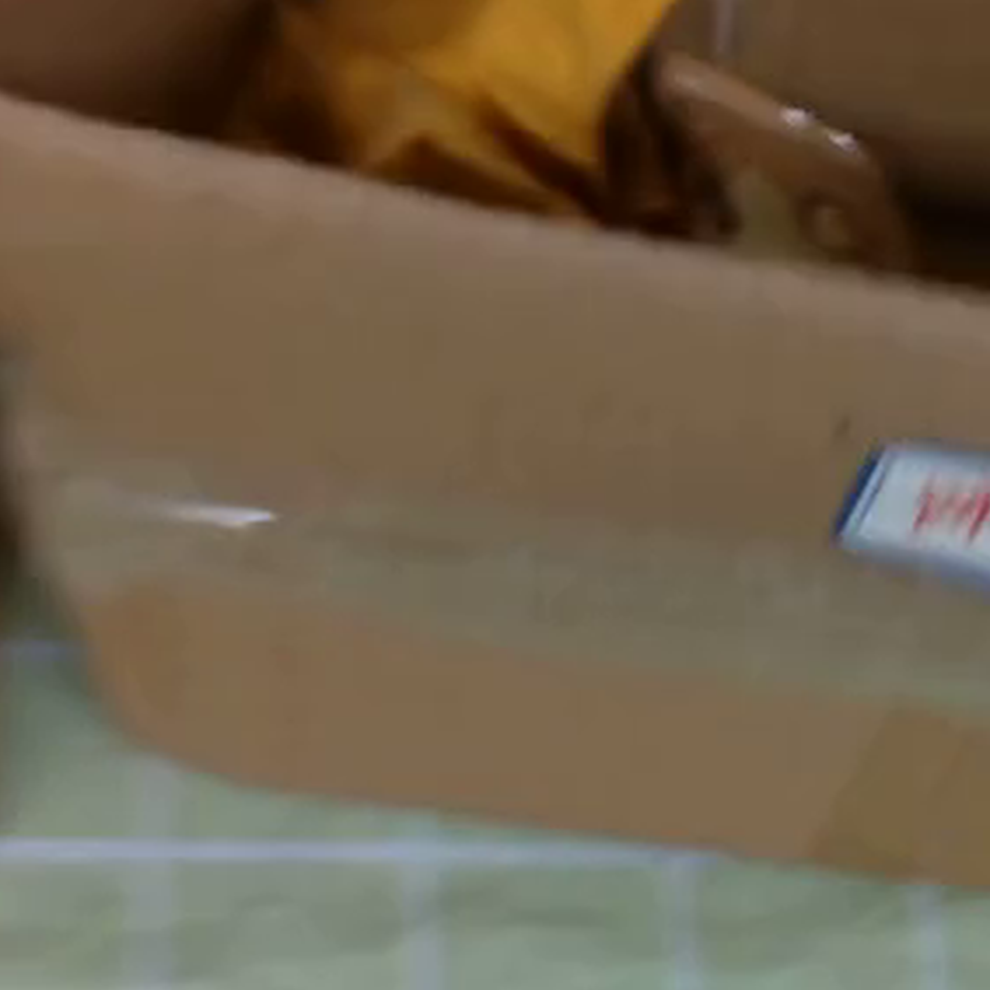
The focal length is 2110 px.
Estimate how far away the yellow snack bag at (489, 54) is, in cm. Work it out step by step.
Real size ≈ 6.6 cm
Edge pixels: (286, 2), (621, 88)
Size in pixels = √((621 - 286)² + (88 - 2)²) = 346 px
Distance = focal length · real size / size in pixels = 2110 · 6.6 / 346 = 40.2 cm
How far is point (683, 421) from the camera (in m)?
0.252
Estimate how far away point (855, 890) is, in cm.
41.2
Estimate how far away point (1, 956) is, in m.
0.378
